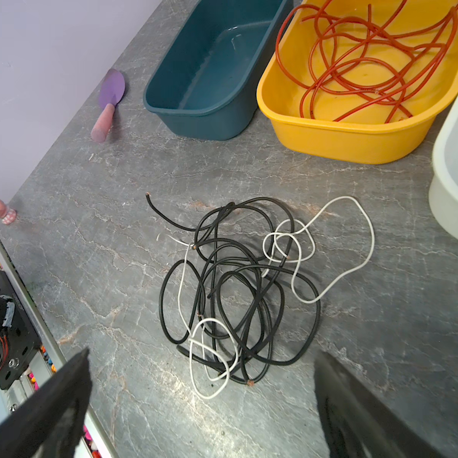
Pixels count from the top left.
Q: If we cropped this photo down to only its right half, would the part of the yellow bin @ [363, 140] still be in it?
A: Yes
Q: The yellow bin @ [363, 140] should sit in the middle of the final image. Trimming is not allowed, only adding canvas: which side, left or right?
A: Right
